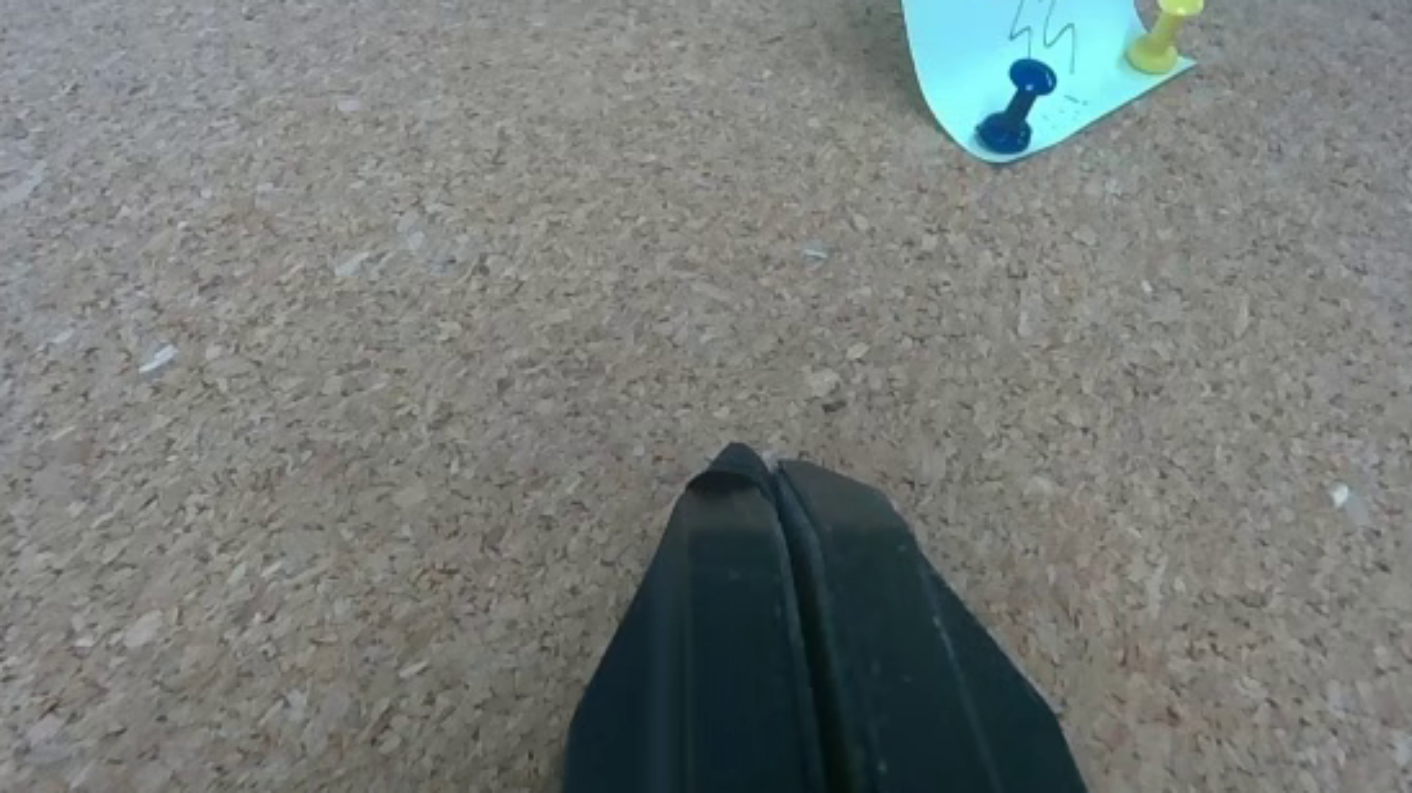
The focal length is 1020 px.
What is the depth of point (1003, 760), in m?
0.063
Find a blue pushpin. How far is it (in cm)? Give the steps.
Location: (1013, 109)
Edge pixels: (994, 153), (1037, 59)
Span in the image = sqrt((1037 - 994)**2 + (153 - 59)**2) = 103 px
True span ~ 1.4 cm
Distance from the camera = focal length * true span / span in the image = 1020 * 1.4 / 103 = 13.9 cm
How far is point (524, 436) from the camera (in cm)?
11.4
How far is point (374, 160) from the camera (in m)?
0.144
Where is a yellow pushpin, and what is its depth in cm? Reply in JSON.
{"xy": [1165, 29], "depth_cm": 16.3}
